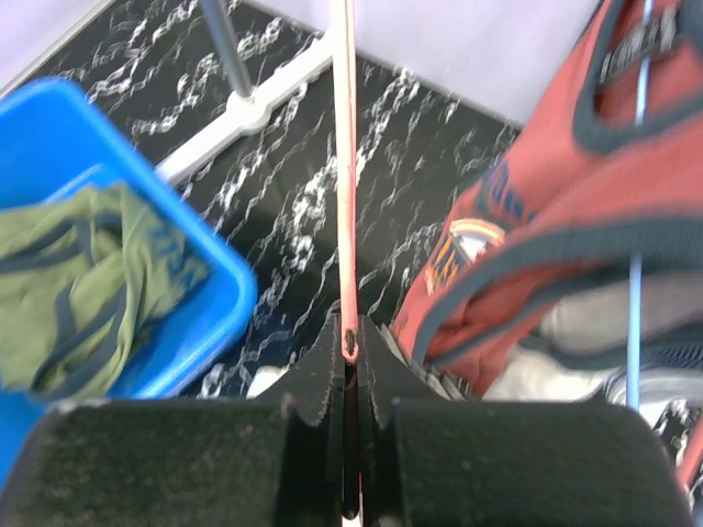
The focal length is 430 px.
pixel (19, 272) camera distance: 456 millimetres
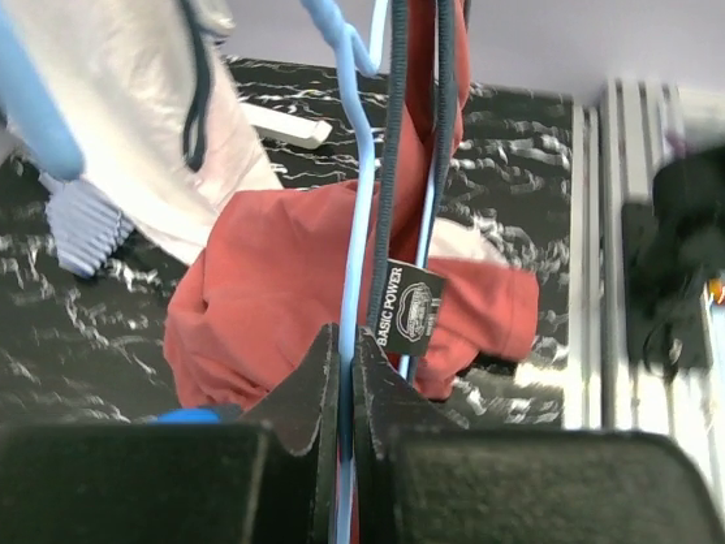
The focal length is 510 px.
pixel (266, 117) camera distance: 637 millimetres
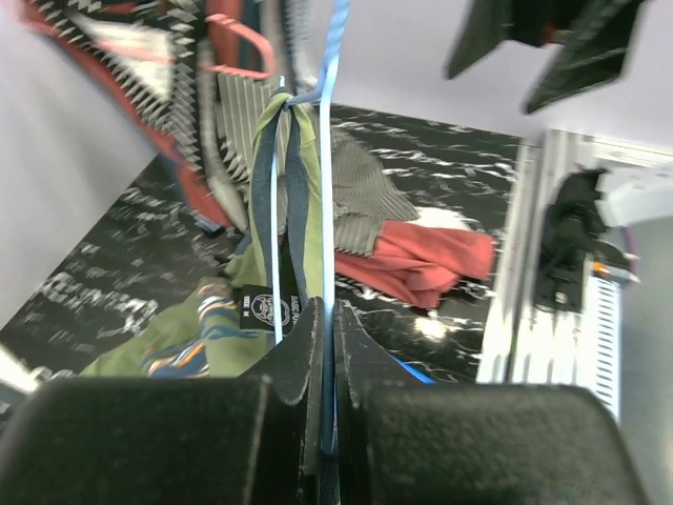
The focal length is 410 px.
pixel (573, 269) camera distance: 617 millimetres
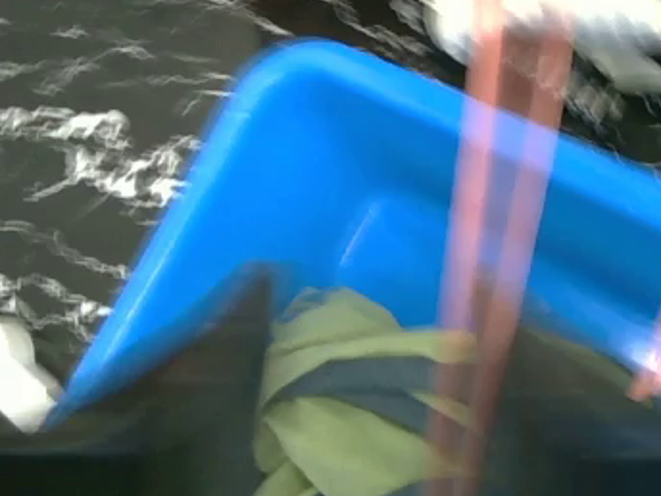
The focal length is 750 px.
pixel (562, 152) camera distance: 278 millimetres
